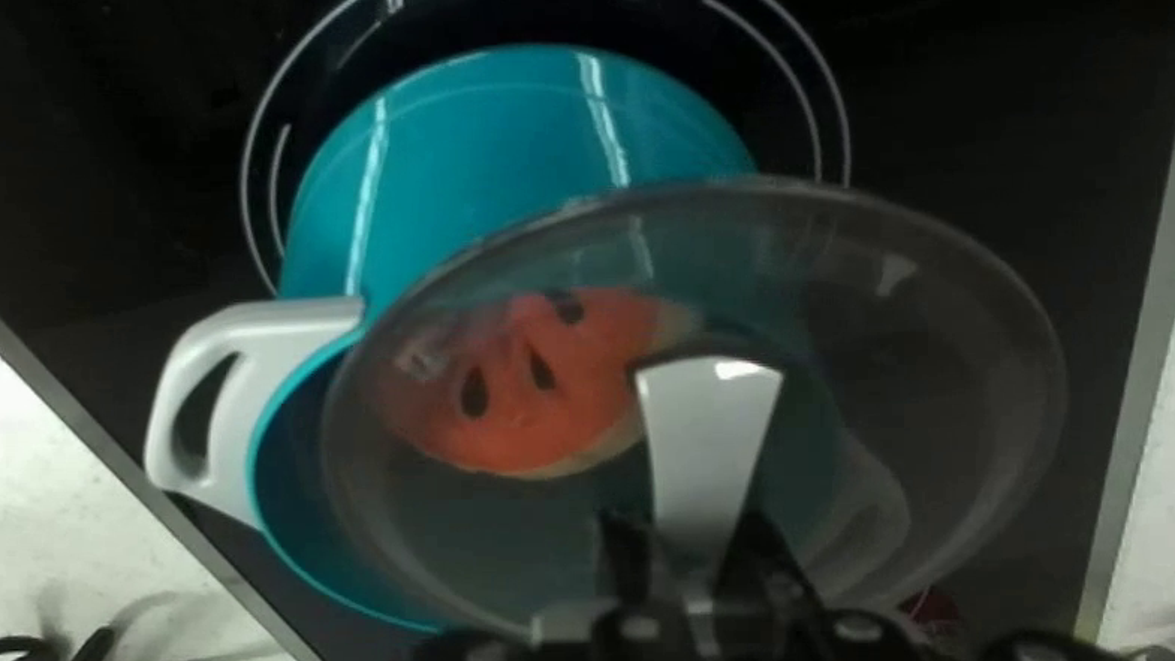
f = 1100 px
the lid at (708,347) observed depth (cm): 15
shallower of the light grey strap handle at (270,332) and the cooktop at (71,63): light grey strap handle
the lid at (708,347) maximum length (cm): 11
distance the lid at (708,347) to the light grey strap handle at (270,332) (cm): 7
